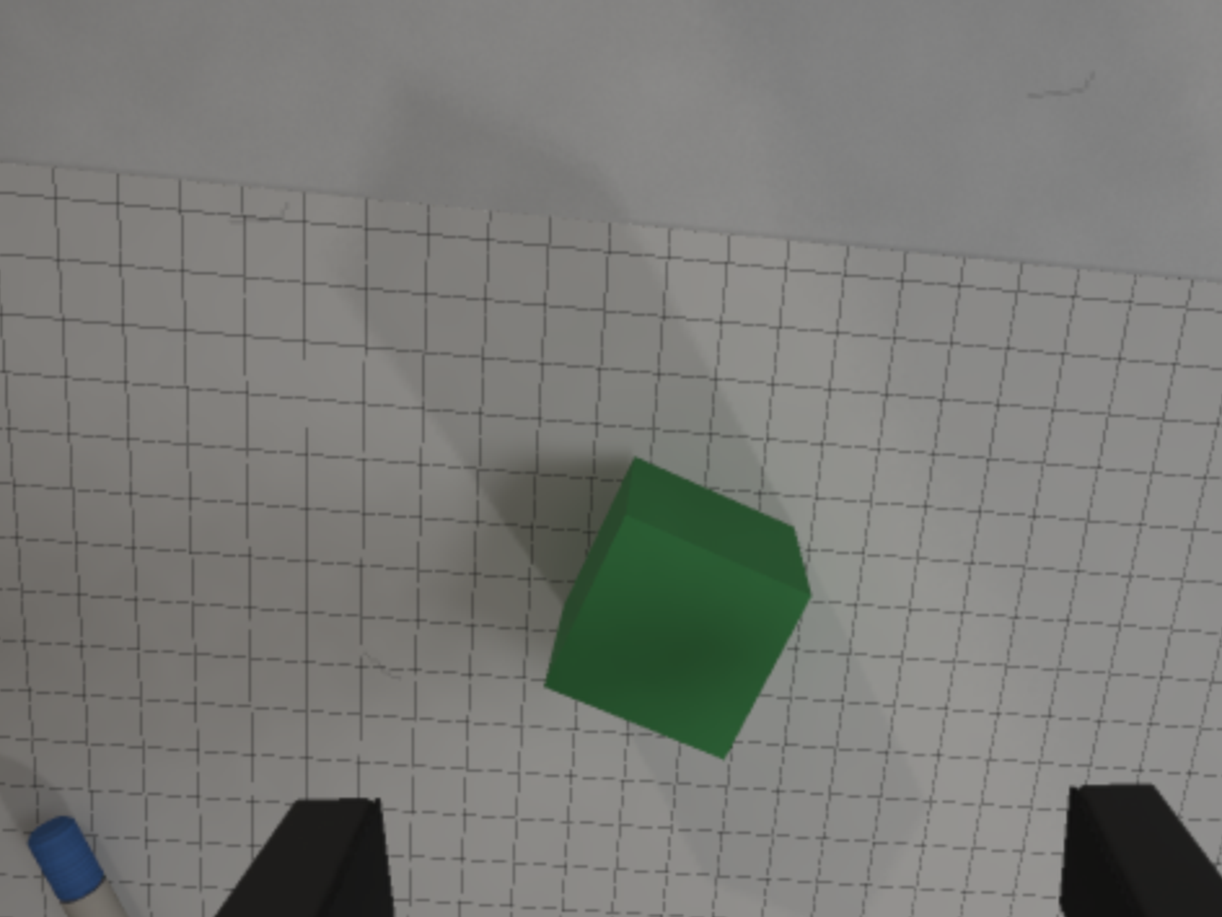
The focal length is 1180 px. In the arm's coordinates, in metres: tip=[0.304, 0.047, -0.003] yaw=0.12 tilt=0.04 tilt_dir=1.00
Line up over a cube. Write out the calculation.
Cube: at (679, 610)
Where the gripper would land: (715, 646)
Gap right in the image ~ -0.005 m
Gap up in the image ~ 0.006 m
Image right, in the arm's axes = (cos(yaw), sin(yaw)) = (cos(0.12), sin(0.12)) = (0.993, 0.120)
Image up, in the arm's axes = (-sin(yaw), cos(yaw)) = (-0.120, 0.993)
Move = gap right * image right + gap up * image up = -0.005 * (0.993, 0.120) + 0.006 * (-0.120, 0.993) = (-0.006, 0.005) m
Target = tip + move = (0.304, 0.047) + (-0.006, 0.005) = (0.298, 0.052) m
Length of the move = sqrt((-0.006)**2 + 0.005**2) = 0.008 m
Already lined up (within 0.02 m)? 0.008 < 0.02, so yes
